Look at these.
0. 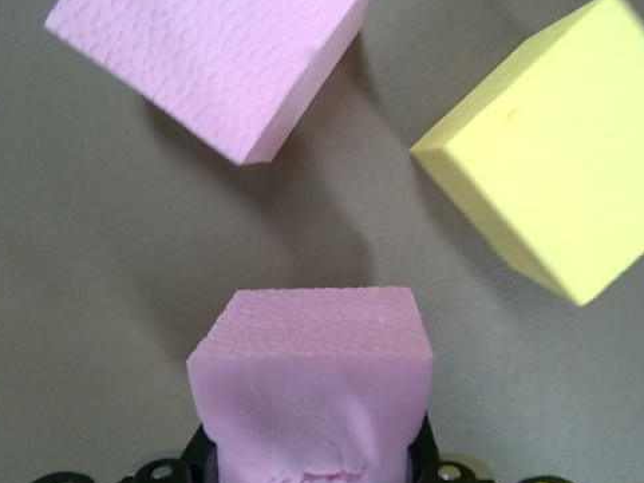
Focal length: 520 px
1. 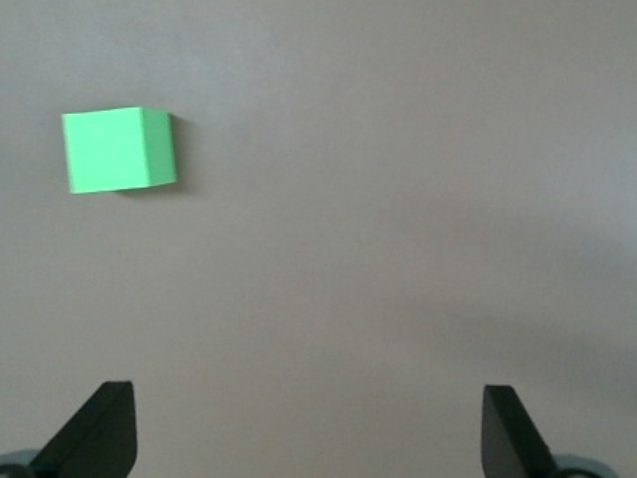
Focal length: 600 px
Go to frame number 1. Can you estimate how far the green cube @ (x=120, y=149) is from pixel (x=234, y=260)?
133 millimetres.
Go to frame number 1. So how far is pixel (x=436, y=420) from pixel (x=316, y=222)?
200 millimetres.
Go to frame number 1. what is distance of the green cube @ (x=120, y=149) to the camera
448 millimetres.
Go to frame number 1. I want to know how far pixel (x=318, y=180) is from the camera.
499 millimetres.
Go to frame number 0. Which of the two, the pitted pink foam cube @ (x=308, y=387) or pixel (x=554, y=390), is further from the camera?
Pixel (x=554, y=390).
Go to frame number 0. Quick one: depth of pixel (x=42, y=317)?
207 millimetres.
